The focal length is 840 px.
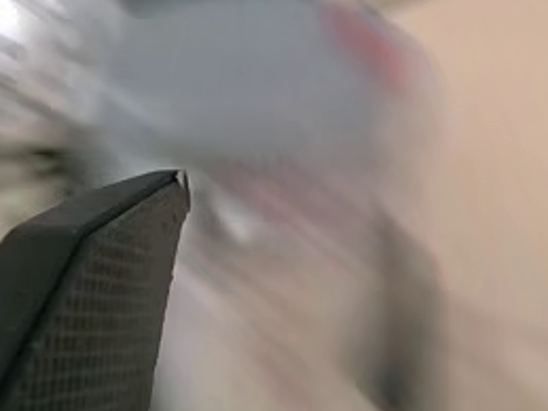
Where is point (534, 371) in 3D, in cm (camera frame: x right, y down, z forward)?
(10.2, 6.6, 32.2)

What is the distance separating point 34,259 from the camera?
0.077 m

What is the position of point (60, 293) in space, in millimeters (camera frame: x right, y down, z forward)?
(-17, 7, 72)

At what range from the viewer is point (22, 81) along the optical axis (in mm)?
266

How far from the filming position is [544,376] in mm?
320

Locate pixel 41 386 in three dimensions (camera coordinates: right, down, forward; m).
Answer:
(-0.017, 0.014, 0.068)

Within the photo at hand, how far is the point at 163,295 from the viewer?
0.331 feet

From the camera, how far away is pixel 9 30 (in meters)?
0.260

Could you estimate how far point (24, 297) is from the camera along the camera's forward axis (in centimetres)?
7.2

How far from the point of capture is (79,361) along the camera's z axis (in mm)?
75

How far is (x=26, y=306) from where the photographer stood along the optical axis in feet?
0.231

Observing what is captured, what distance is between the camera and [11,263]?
78mm
